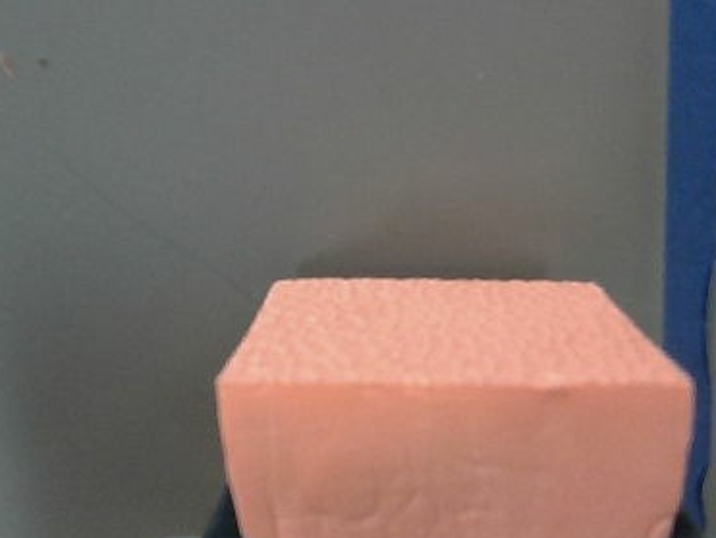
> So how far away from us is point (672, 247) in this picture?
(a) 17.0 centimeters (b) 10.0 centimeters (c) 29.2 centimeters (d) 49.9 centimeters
(a) 17.0 centimeters
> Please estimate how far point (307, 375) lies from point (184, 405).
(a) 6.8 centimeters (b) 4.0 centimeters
(a) 6.8 centimeters
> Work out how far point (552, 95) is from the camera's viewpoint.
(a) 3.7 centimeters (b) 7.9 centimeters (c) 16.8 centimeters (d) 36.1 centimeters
(c) 16.8 centimeters
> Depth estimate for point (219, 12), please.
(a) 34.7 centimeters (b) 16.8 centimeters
(b) 16.8 centimeters
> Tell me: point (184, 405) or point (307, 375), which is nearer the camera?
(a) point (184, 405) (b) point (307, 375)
(b) point (307, 375)
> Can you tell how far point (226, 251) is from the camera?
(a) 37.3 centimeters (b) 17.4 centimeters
(b) 17.4 centimeters
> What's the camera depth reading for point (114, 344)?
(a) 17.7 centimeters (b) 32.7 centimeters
(a) 17.7 centimeters
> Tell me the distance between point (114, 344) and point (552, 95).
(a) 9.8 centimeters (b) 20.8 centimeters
(a) 9.8 centimeters
